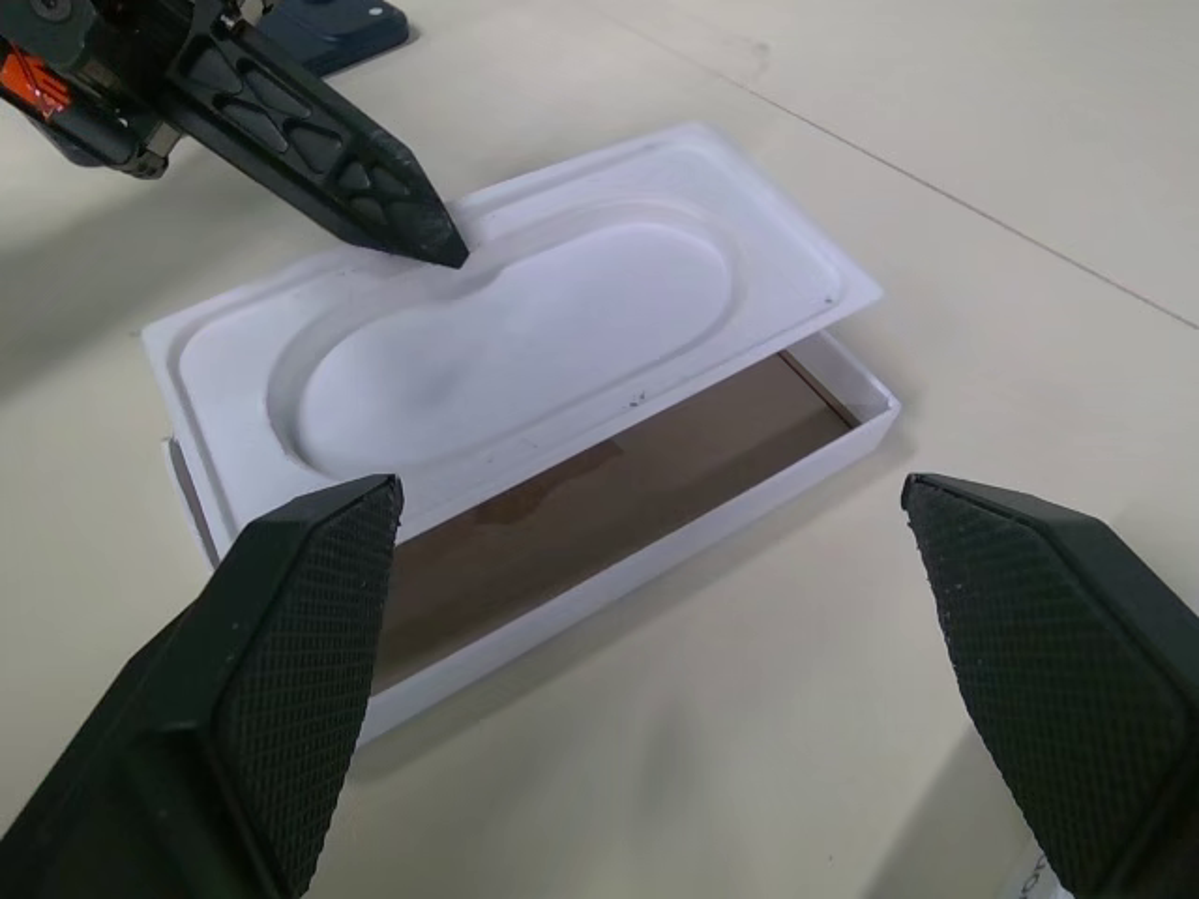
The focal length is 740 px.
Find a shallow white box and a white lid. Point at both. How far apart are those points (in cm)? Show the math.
Shallow white box: pixel (592, 401), depth ≈ 16.2 cm
White lid: pixel (639, 270), depth ≈ 18.8 cm
Offset across the image ≈ 3.7 cm
Depth offset = 18.8 - 16.2 = 2.6 cm
Straight-line distance = √(offset across the image² + depth offset²) = √(3.7² + 2.6²) = 4.5 cm
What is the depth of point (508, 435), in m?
0.16
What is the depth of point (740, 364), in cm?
16.8
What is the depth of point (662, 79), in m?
0.32
